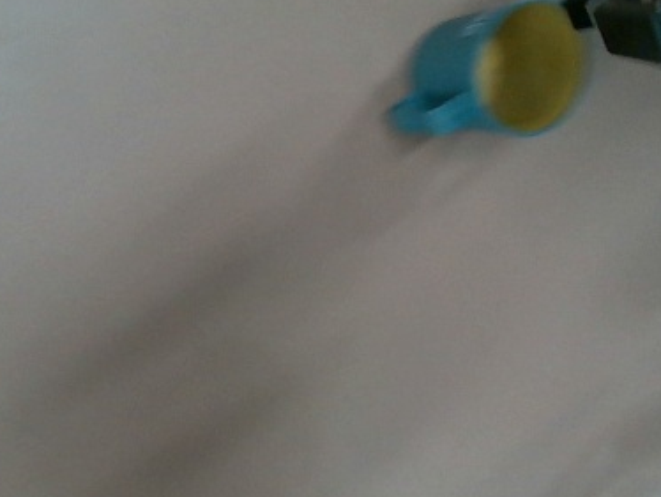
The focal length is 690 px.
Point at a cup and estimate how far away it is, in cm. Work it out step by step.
Position in the image: (502, 69)
Endpoints: (412, 67), (585, 67)
Apparent size = 585 − 412 = 173 px
Real size ≈ 11.3 cm
Depth = focal length × real size / apparent size = 690 × 11.3 / 173 = 45.1 cm
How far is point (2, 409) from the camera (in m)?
0.48
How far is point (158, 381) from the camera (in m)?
0.51
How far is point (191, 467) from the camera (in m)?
0.54
